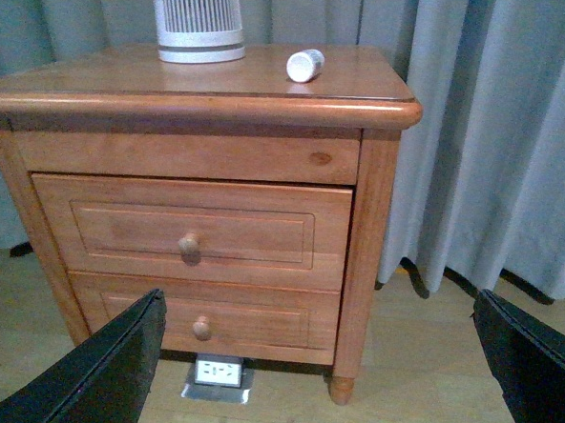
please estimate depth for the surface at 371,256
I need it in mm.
447 millimetres
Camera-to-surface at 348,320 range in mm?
504 millimetres
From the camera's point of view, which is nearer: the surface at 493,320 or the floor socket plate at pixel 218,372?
The surface at 493,320
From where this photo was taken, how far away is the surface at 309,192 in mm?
412 millimetres
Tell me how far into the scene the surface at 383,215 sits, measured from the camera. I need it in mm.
418 millimetres
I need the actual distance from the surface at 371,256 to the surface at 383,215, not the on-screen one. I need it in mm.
57 millimetres
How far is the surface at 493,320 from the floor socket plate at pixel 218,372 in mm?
633 millimetres
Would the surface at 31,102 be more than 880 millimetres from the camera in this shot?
No
